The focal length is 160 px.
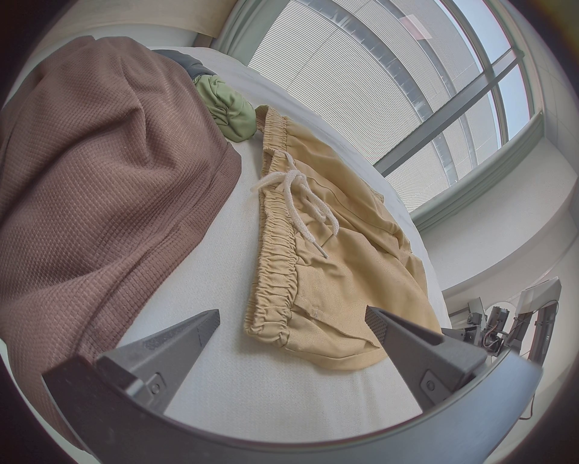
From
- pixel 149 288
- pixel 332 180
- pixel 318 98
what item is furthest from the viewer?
pixel 318 98

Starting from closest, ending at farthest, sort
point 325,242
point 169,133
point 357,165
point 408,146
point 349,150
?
point 169,133
point 325,242
point 357,165
point 349,150
point 408,146

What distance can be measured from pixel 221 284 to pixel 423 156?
5.668 ft

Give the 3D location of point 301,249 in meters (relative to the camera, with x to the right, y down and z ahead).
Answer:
(0.011, 0.014, 0.135)

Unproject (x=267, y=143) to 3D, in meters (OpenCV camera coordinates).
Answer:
(-0.026, -0.109, 0.176)

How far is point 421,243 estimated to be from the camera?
0.834 metres

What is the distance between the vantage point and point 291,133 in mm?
181

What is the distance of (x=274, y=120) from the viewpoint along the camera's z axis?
0.182 meters

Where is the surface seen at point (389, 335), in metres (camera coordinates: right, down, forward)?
(0.052, 0.053, 0.063)

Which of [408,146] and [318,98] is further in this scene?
[408,146]

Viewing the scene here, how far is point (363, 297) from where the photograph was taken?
176mm

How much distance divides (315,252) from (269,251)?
4.8 centimetres

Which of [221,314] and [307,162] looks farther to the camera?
[307,162]

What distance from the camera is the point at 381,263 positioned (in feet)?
0.634

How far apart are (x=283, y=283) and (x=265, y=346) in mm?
46

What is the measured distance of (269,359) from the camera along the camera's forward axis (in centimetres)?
8.7

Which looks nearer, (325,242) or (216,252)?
(216,252)

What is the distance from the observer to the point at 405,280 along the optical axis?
19.9cm

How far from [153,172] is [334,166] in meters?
0.191

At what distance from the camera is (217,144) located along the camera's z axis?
150mm

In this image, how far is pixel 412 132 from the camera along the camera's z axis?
1.004 m

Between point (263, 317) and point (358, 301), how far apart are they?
4.95 inches

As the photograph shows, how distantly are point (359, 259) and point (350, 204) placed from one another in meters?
0.077
